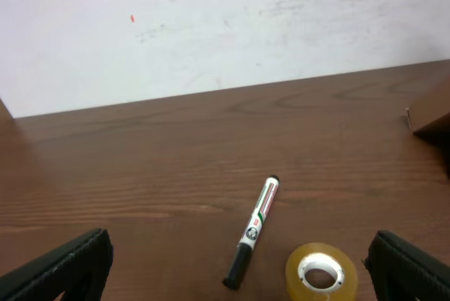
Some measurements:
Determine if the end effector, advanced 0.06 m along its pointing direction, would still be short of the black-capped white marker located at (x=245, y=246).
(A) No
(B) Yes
(B) Yes
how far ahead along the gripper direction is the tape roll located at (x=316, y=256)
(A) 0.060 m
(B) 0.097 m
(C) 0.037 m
(B) 0.097 m
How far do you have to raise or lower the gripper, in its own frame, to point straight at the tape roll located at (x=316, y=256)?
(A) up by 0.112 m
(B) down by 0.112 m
(B) down by 0.112 m
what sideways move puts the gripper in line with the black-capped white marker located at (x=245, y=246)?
Right by 0.009 m
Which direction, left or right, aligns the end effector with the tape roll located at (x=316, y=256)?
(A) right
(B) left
(A) right
